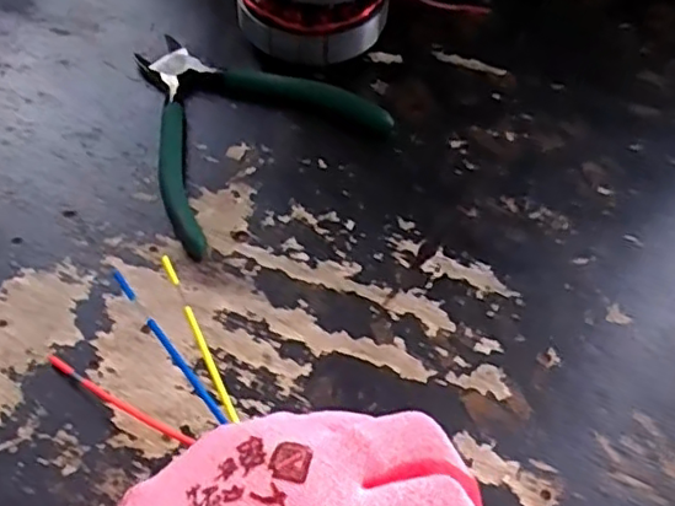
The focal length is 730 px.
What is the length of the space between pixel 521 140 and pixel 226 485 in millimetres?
267

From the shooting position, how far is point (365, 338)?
336 millimetres

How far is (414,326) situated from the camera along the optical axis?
0.339 metres

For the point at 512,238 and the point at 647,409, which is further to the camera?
the point at 512,238

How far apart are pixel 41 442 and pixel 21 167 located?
158 millimetres

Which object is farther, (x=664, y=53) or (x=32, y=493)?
(x=664, y=53)

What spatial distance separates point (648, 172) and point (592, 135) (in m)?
0.036

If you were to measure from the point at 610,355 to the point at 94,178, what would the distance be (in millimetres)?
269

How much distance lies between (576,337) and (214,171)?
19.9cm

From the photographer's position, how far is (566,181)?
1.267 ft

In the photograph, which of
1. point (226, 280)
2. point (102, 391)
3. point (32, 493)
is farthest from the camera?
point (226, 280)

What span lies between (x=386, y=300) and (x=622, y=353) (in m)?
0.108

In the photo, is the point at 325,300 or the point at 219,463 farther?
the point at 325,300

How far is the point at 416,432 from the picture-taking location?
8.99 inches

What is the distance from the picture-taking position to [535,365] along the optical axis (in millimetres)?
330

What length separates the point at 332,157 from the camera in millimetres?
399

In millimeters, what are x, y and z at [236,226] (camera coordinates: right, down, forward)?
(-51, -13, 367)

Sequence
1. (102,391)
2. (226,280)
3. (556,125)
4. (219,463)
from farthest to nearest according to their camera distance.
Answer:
(556,125)
(226,280)
(102,391)
(219,463)

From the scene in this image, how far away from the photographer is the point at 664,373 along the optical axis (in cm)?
32.9

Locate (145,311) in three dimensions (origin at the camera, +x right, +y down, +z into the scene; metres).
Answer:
(-0.090, 0.027, 0.338)

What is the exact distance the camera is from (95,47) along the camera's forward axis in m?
0.432

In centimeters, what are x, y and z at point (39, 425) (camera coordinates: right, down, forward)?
(-12.7, 7.4, 30.5)

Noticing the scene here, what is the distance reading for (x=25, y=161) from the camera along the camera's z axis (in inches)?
15.16
